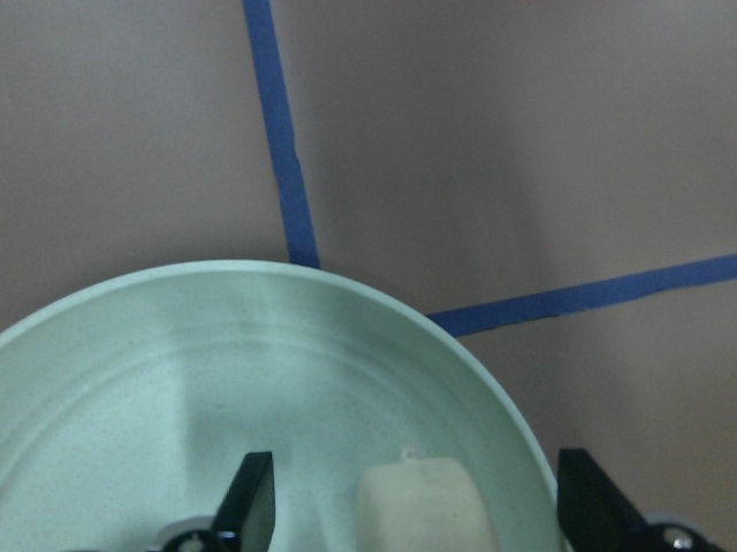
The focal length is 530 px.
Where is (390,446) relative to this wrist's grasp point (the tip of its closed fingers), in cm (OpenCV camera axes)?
(-0.6, -0.2, 1.3)

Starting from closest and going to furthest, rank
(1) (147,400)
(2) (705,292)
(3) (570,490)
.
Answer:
(3) (570,490) < (1) (147,400) < (2) (705,292)

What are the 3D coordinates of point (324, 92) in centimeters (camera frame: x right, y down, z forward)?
(-1.8, -6.7, 19.5)

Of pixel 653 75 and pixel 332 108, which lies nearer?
pixel 332 108

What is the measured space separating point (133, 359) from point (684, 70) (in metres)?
0.24

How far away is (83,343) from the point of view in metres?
0.15

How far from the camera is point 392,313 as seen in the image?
16.2 cm

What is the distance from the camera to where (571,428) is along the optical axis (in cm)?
19.0

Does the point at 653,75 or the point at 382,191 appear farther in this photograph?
the point at 653,75

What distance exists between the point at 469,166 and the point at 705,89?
115 millimetres

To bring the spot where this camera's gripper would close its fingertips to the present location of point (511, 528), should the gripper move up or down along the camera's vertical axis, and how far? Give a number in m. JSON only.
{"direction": "down", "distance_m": 0.020}

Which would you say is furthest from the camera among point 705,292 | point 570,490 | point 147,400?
point 705,292

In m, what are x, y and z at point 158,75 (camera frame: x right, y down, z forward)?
(-0.075, -0.070, 0.186)

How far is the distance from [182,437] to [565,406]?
13.1 cm

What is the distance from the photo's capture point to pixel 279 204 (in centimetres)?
18.6

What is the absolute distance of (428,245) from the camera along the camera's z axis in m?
0.19

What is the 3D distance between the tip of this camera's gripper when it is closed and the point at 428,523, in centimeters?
2.5

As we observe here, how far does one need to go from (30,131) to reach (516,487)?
0.638 feet

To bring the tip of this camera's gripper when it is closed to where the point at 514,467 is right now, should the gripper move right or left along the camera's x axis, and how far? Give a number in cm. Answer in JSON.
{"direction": "right", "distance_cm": 3.1}

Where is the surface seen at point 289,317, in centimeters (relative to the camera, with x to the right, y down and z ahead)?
(-2.6, 1.3, 16.7)

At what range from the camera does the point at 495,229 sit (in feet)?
0.65

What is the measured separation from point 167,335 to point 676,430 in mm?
183

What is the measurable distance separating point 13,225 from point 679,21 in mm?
272

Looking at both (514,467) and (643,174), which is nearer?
(514,467)

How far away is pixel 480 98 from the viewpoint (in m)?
0.21

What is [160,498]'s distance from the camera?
6.33 inches

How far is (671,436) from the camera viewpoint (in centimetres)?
19.6
